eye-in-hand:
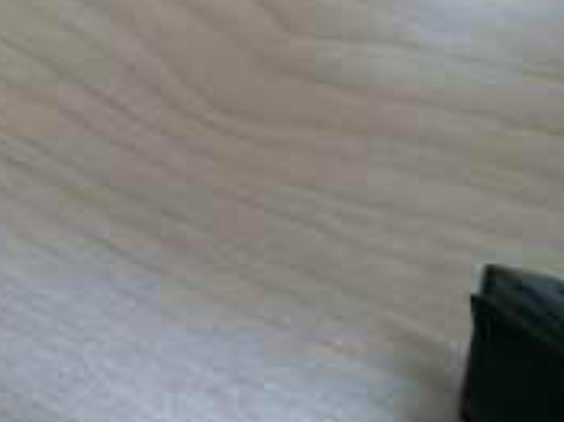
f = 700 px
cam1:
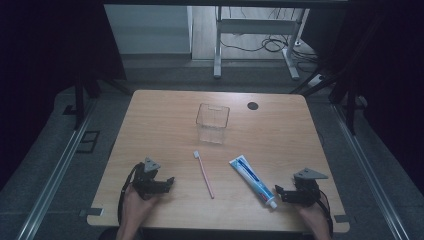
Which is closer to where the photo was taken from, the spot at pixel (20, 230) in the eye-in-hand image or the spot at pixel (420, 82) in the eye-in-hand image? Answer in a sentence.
The spot at pixel (20, 230) in the eye-in-hand image is nearer.

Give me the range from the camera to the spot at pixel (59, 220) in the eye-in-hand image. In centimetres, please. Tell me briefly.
Its depth is about 11.4 cm.

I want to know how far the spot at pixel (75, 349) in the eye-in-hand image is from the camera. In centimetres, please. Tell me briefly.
Its depth is about 10.2 cm.

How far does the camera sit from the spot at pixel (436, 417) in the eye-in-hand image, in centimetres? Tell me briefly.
Estimated at 10.9 cm.

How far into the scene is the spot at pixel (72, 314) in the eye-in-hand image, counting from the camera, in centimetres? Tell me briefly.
I'd estimate 10.5 cm.

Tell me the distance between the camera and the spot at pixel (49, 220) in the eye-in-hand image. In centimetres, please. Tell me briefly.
It's roughly 11.3 cm from the lens.

